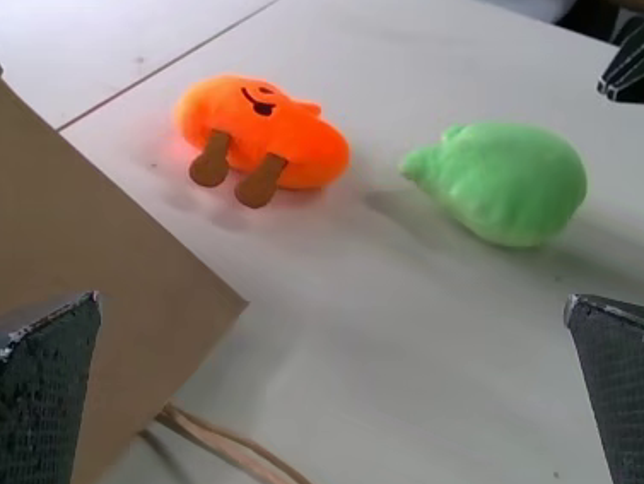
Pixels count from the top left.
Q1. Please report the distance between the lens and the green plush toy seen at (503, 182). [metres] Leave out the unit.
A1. 0.354

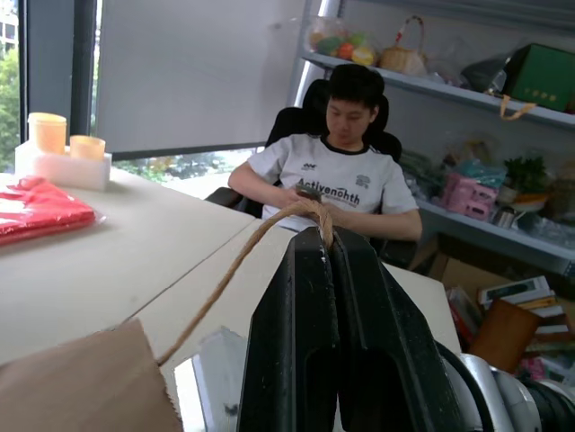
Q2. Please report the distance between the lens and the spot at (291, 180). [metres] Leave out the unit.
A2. 1.134

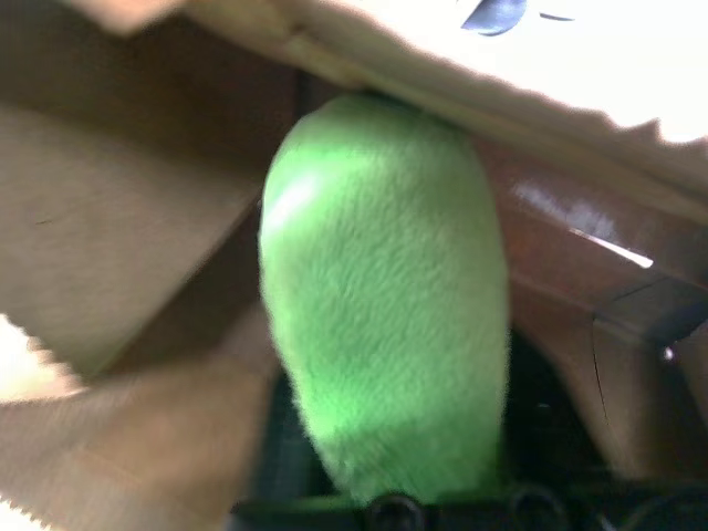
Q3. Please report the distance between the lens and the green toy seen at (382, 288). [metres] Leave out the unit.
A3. 0.057

